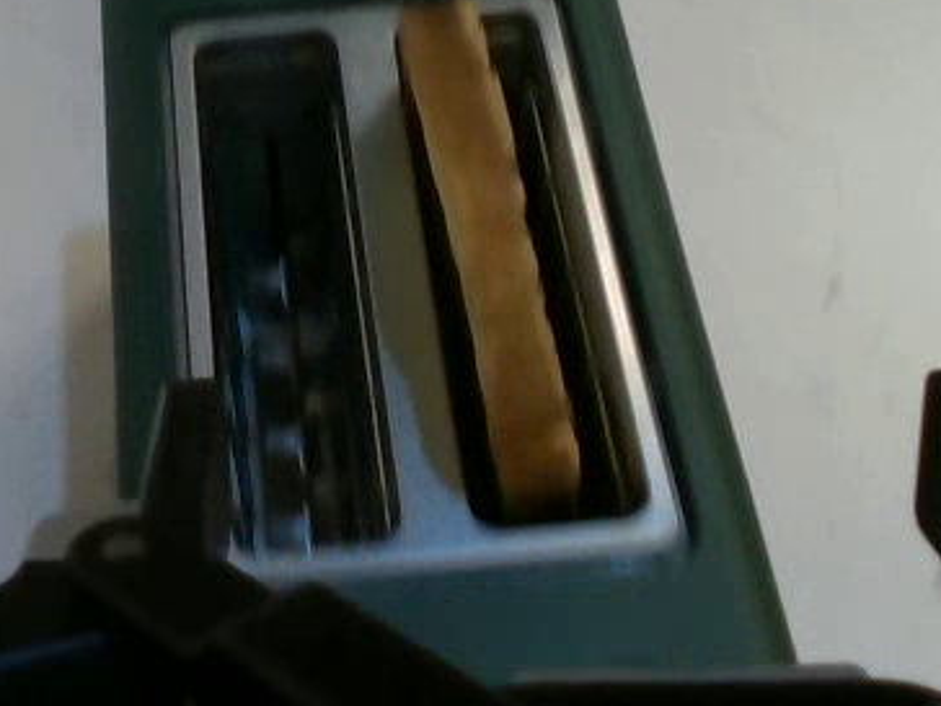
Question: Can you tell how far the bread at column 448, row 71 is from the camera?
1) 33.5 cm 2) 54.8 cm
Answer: 1) 33.5 cm

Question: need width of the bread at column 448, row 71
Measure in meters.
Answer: 0.015 m

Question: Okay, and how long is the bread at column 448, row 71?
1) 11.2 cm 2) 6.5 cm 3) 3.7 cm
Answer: 1) 11.2 cm

